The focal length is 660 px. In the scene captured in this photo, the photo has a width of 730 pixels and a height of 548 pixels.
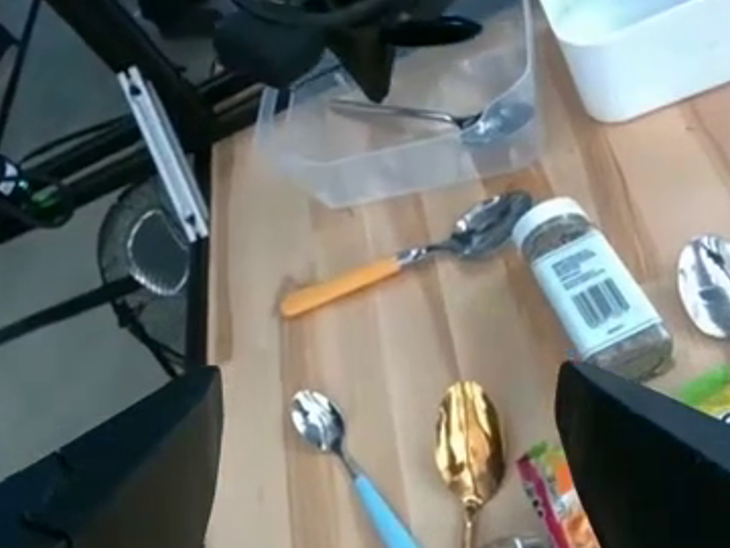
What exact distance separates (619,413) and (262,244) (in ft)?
1.513

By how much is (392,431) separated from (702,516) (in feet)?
1.113

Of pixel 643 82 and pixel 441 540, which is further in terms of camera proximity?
pixel 643 82

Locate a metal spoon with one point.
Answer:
(457,120)

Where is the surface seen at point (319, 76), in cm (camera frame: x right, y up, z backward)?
(-4.0, 16.9, -56.7)

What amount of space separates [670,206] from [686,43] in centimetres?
9.4

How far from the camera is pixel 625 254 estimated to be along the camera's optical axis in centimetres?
39.8

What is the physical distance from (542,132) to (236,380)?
10.81 inches

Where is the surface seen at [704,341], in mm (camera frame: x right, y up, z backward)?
(179, -36, -354)

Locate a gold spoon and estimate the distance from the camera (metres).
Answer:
(467,433), 0.355 metres

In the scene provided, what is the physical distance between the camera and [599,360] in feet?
1.092

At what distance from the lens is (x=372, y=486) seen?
387 millimetres

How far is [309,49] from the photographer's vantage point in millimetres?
355

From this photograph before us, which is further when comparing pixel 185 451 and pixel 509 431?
pixel 509 431

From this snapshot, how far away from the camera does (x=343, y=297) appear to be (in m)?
0.470

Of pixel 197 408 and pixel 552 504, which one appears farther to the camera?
pixel 552 504

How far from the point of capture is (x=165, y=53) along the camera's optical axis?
0.559 metres

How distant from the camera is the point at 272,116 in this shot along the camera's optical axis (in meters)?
0.566

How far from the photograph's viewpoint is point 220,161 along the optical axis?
61.0 centimetres
